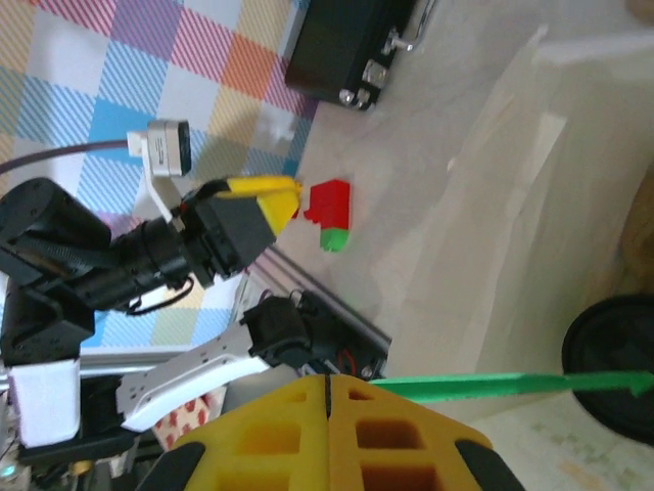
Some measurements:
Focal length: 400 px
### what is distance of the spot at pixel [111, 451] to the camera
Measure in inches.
approx. 19.9 inches

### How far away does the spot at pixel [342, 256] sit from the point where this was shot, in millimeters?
approx. 633 millimeters

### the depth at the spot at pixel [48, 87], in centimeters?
approx. 56.3 centimeters

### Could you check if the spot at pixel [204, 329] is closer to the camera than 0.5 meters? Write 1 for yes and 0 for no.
0

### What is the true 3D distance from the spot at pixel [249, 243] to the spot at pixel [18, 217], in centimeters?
approx. 16.1 centimeters

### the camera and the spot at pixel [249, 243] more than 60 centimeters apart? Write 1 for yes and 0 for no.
0

